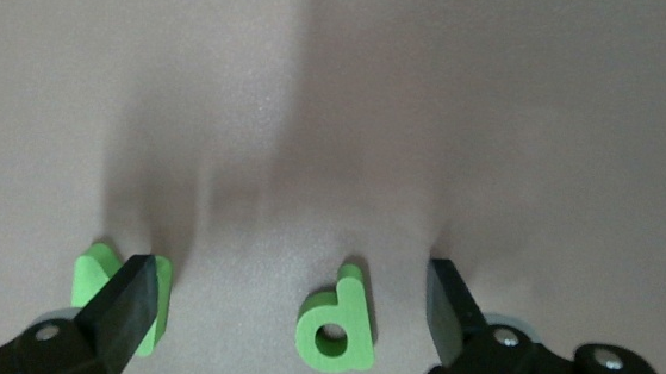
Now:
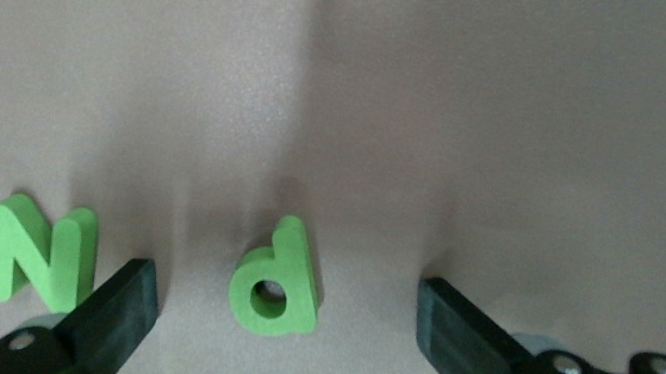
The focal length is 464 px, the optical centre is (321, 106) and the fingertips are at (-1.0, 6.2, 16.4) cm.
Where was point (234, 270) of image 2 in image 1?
[300, 315]
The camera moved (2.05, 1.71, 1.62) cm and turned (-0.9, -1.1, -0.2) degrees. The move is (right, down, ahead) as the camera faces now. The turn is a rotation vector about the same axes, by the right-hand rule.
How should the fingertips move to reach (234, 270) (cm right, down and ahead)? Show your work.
In image 1: (300, 315)
Lens distortion: small
With the camera's turn undone = (300, 315) rotated by (0.9, 1.1, 0.2) degrees = (308, 306)
Parallax in x = 308 - 234 = 74 px
Pixels from centre = 308 - 321 = -13 px
Depth = (focal length × move right - pixels from centre × move ahead) / parallax = (464 × 2.05 - (-13) × 1.62) / 74 = (951.2 - (-21.06)) / 74 = 972.26 / 74 = 13.1 cm
Right of the camera = (x - centre x) × depth / focal length = (234 - 321) × 13.1 / 464 = -2.5 cm
Down from the camera = (y - centre y) × depth / focal length = (270 - 106) × 13.1 / 464 = 4.6 cm
From the fingertips = (right, down, depth) - fingertips = (-2.5, 4.6, 13.1) - (-1.0, 6.2, 16.4) = (-1.5, -1.6, -3.3) cm
Between the fingers? no
